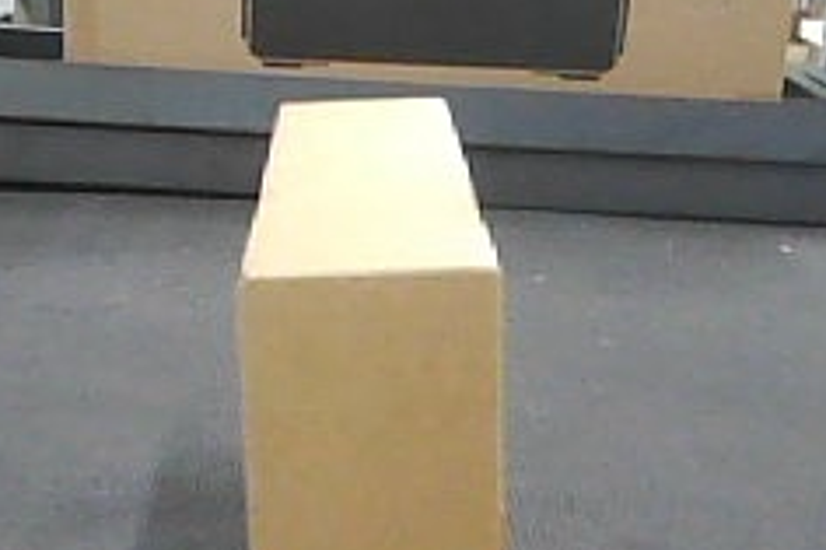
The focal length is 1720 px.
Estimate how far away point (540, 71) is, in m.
1.11
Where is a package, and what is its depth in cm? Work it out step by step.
Position in the image: (372, 439)
Edges: (248, 460), (507, 456)
Size in the image = sqrt((507 - 248)^2 + (460 - 456)^2) = 259 px
Real size ≈ 5.3 cm
Depth = focal length * real size / size in the image = 1720 * 5.3 / 259 = 35.2 cm
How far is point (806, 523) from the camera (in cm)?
63.5
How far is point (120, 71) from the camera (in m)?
1.06
